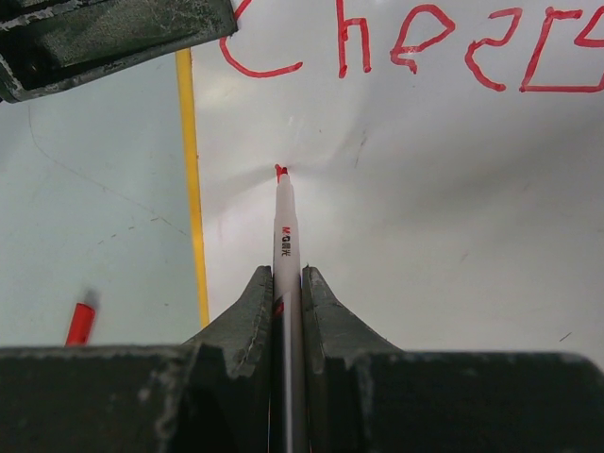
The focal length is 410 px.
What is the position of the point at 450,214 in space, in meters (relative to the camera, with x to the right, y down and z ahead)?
(0.076, -0.006, 0.210)

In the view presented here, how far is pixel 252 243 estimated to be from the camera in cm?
22.7

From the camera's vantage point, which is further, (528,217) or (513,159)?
(528,217)

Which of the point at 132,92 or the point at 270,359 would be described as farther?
the point at 132,92

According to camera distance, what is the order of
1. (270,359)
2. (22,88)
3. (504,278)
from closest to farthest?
(270,359), (22,88), (504,278)

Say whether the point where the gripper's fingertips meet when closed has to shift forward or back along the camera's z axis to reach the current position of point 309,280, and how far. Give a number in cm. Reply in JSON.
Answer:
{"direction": "back", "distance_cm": 2.8}

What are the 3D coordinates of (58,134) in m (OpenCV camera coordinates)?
(-0.199, -0.075, 0.325)

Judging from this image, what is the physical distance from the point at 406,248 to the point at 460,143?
0.07 m

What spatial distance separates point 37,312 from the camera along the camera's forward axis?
1.016 ft

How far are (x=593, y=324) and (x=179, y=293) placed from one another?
11.44 inches

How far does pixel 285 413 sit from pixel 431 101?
13.6 centimetres

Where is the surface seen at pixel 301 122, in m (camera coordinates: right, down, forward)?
(0.000, -0.046, 0.178)

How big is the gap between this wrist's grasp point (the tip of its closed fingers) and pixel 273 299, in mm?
30

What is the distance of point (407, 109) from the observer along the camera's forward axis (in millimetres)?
173

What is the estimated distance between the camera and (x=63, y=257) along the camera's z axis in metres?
0.32

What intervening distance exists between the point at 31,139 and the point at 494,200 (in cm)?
34.3

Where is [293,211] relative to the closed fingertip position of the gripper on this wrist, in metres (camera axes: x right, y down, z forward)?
(0.001, -0.024, 0.023)

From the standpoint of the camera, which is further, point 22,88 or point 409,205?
point 409,205

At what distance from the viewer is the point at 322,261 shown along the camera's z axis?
0.773 feet

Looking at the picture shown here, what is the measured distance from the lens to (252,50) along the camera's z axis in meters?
0.16

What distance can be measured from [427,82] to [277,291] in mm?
104

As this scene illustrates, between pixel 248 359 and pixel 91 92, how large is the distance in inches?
13.26

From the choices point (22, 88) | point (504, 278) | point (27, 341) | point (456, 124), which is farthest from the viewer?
point (27, 341)

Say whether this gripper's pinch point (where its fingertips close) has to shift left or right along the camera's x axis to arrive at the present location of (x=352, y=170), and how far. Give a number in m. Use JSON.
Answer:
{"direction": "right", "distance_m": 0.028}

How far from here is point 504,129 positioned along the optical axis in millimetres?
178

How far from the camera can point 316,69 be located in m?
0.16

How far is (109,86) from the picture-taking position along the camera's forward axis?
0.33 meters
